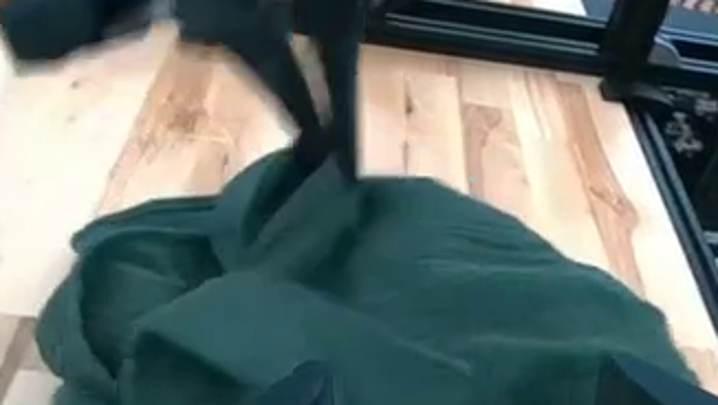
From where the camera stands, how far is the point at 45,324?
1.010ft

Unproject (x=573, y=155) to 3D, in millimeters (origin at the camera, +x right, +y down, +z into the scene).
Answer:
(159, -34, 523)

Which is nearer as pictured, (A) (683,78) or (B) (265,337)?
(B) (265,337)

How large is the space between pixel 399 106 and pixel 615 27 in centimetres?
20.7

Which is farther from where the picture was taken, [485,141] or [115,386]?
[485,141]

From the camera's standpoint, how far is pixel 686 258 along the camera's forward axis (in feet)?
1.468

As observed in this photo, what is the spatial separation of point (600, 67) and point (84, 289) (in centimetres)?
47.0

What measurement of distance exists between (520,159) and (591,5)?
29.5 centimetres

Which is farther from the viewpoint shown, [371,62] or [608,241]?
[371,62]

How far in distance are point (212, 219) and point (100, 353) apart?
0.102m

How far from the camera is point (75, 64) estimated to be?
1.749 feet

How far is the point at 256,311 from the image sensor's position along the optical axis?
26.1 centimetres

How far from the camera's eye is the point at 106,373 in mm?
273

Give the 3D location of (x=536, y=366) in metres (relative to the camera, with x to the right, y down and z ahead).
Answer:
(0.065, 0.060, 0.252)

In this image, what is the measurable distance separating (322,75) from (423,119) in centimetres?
27.7

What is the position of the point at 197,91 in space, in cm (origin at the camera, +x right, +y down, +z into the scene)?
(-11.4, -7.8, 52.6)

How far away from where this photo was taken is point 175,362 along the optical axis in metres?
0.254

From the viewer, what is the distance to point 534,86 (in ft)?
1.948

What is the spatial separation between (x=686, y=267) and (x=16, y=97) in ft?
1.478

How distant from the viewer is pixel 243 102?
20.62 inches

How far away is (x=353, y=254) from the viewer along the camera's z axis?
1.071 ft

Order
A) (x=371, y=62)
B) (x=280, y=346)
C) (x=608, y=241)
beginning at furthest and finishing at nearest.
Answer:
(x=371, y=62) > (x=608, y=241) > (x=280, y=346)

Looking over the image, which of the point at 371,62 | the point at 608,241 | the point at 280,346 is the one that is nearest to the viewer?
the point at 280,346
